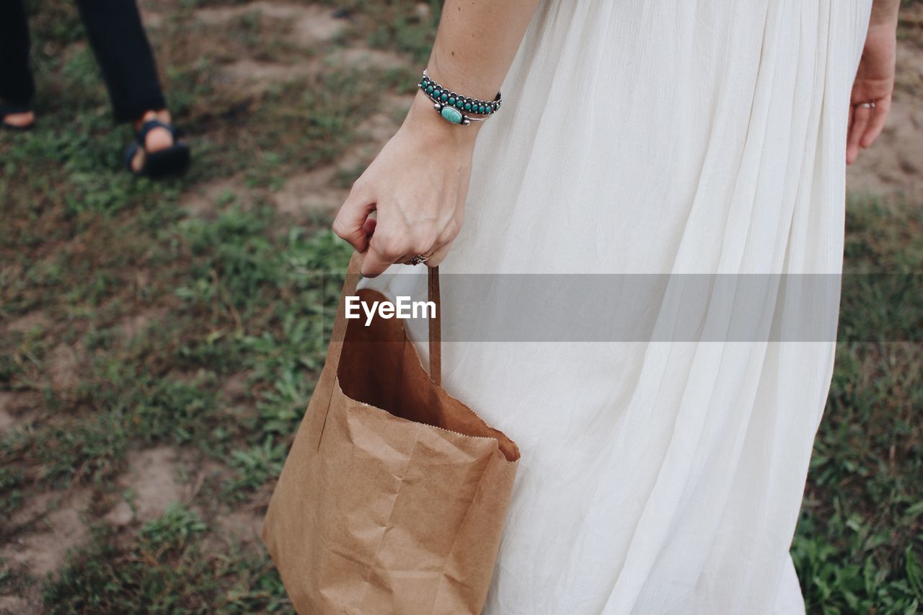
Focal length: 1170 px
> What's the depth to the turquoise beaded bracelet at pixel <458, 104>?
91.7 centimetres
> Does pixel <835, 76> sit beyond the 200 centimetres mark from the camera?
no
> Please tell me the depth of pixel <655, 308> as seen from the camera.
100.2 centimetres
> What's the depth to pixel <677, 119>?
94.3 centimetres
